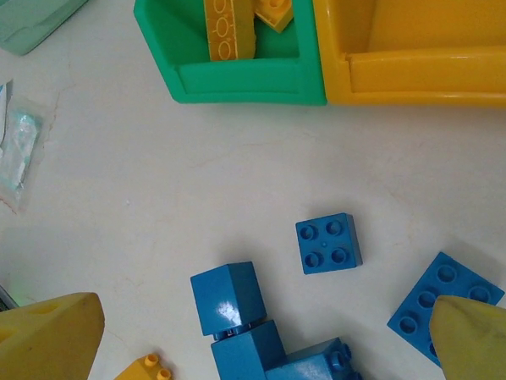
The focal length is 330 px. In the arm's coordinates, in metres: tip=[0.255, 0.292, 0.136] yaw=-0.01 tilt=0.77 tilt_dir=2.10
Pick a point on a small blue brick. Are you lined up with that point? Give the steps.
Small blue brick: at (327, 239)
Where the gripper would land, going straight down: (356, 278)
Error right in the image ≈ -0.012 m
Error up in the image ≈ 0.023 m
Image right, in the arm's axes = (cos(yaw), sin(yaw)) = (cos(-0.01), sin(-0.01)) = (1.000, -0.010)
Image up, in the arm's axes = (-sin(yaw), cos(yaw)) = (0.010, 1.000)
Move = error right × image right + error up × image up = -0.012 × (1.000, -0.010) + 0.023 × (0.010, 1.000) = (-0.012, 0.023) m
Target = tip + move = (0.255, 0.292) + (-0.012, 0.023) = (0.243, 0.315) m
Length of the move = √((-0.012)² + 0.023²) = 0.026 m
Lined up (within 0.02 m)? 0.026 ≥ 0.02, so no
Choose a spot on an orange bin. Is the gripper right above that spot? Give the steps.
Orange bin: at (419, 64)
Where the gripper would land, going straight down: (356, 278)
Error right in the image ≈ 0.044 m
Error up in the image ≈ 0.104 m
Image right, in the arm's axes = (cos(yaw), sin(yaw)) = (cos(-0.01), sin(-0.01)) = (1.000, -0.010)
Image up, in the arm's axes = (-sin(yaw), cos(yaw)) = (0.010, 1.000)
Move = error right × image right + error up × image up = 0.044 × (1.000, -0.010) + 0.104 × (0.010, 1.000) = (0.045, 0.104) m
Target = tip + move = (0.255, 0.292) + (0.045, 0.104) = (0.300, 0.396) m
Length of the move = √(0.045² + 0.104²) = 0.113 m
Lined up (within 0.02 m)? 0.113 ≥ 0.02, so no
